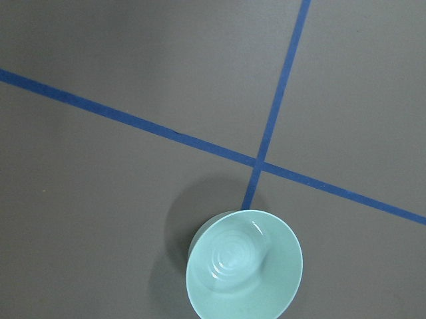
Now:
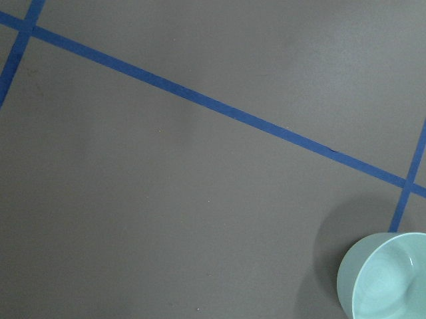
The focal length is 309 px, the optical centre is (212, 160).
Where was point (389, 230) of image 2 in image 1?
[241, 208]
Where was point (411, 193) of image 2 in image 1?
[262, 171]
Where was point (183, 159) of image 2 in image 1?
[13, 149]
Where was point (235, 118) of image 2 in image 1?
[69, 104]
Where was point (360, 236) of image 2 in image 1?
[212, 216]
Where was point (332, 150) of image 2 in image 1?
[178, 133]
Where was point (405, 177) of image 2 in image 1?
[255, 156]
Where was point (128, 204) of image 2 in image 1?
out of view
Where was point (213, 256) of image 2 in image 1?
[56, 246]
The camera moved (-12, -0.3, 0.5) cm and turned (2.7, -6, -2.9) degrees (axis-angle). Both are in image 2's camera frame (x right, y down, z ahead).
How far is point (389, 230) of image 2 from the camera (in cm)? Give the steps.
Match in image 1: (241, 208)
Lens distortion: small
Corrected for the turn = (241, 208) rotated by (-2.7, 6, 2.9) degrees = (272, 226)
Disparity in x = 272 - 389 = -117 px
Pixels from centre = 272 - 212 = 60 px
Depth = (focal length * move right - pixels from centre * move ahead) / disparity = (309 * (-12) - 60 * 0.5) / (-117) = (-3708 - 30) / (-117) = -3738 / (-117) = 31.9 cm
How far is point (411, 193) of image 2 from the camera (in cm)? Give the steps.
Match in image 1: (262, 171)
Lens distortion: small
Corrected for the turn = (262, 171) rotated by (-2.7, 6, 2.9) degrees = (295, 189)
Disparity in x = 295 - 411 = -116 px
Pixels from centre = 295 - 212 = 83 px
Depth = (focal length * move right - pixels from centre * move ahead) / disparity = (309 * (-12) - 83 * 0.5) / (-116) = (-3708 - 41.5) / (-116) = -3749.5 / (-116) = 32.3 cm
